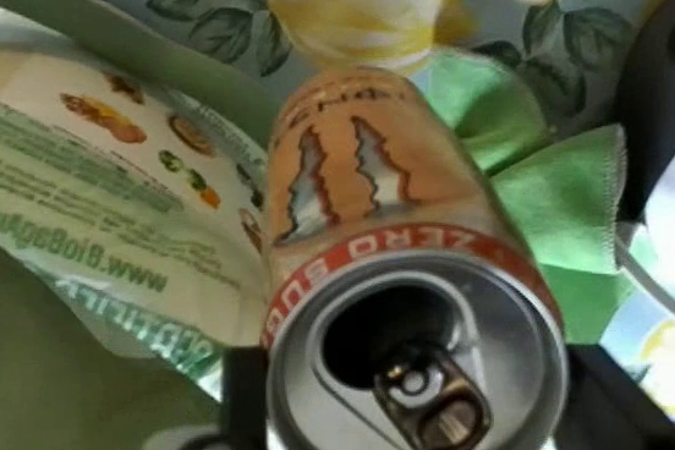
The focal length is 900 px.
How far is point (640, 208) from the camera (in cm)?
40.5
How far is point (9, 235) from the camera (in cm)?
23.0
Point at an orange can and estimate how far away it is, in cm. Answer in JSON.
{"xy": [401, 270], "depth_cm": 15.6}
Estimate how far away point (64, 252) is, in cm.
23.3
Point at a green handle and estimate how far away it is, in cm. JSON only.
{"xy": [108, 26], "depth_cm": 32.6}
